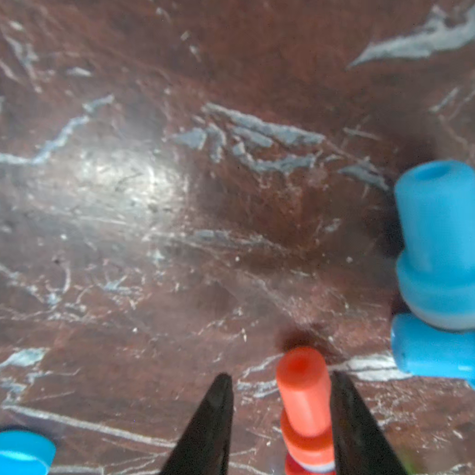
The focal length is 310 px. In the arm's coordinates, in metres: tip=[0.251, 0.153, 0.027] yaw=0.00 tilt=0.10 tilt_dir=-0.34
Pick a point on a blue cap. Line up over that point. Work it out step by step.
Blue cap: at (16, 459)
Where the gripper would land: (280, 361)
Error right in the image ~ -0.109 m
Error up in the image ~ -0.056 m
Image right, in the arm's axes = (cos(yaw), sin(yaw)) = (cos(0.00), sin(0.00)) = (1.000, 0.000)
Image up, in the arm's axes = (-sin(yaw), cos(yaw)) = (0.000, 1.000)
Move = error right * image right + error up * image up = -0.109 * (1.000, 0.000) + (-0.056) * (0.000, 1.000) = (-0.109, -0.056) m
New position = tip + move = (0.251, 0.153) + (-0.109, -0.056) = (0.142, 0.097) m
Length of the move = sqrt((-0.109)**2 + (-0.056)**2) = 0.123 m
Lined up before the move (within 0.02 m)? 0.123 >= 0.02, so no
